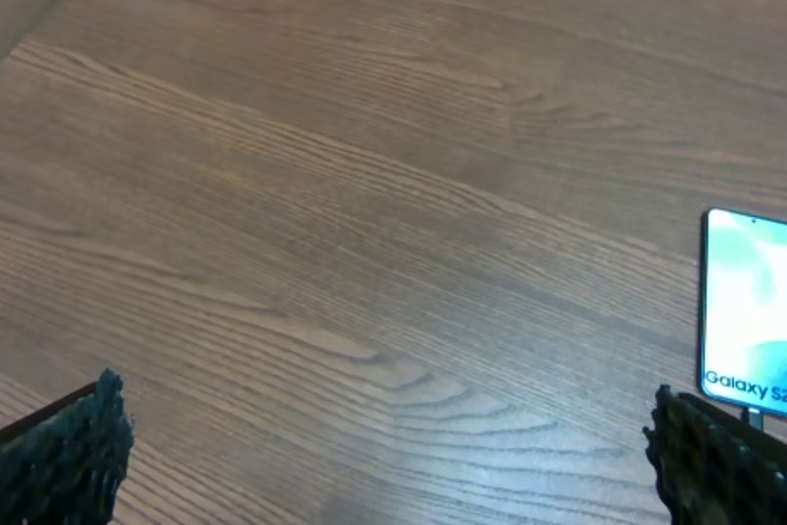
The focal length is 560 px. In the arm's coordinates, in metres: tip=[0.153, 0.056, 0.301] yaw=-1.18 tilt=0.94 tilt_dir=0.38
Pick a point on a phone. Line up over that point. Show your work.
Phone: pixel (757, 368)
Going straight down, the gripper lands at: (380, 485)
Offset right in the picture ≈ 0.271 m
Offset up in the picture ≈ 0.079 m
Picture right, in the arm's axes = (cos(yaw), sin(yaw)) = (cos(-1.18), sin(-1.18)) = (0.381, -0.925)
Picture up, in the arm's axes = (-sin(yaw), cos(yaw)) = (0.925, 0.381)
Move = offset right × picture right + offset up × picture up = 0.271 × (0.381, -0.925) + 0.079 × (0.925, 0.381) = (0.176, -0.221) m
New position = tip + move = (0.153, 0.056) + (0.176, -0.221) = (0.329, -0.165) m
Distance to move = √(0.176² + (-0.221)²) = 0.283 m
Lined up before moving (within 0.02 m)? 0.283 ≥ 0.02, so no
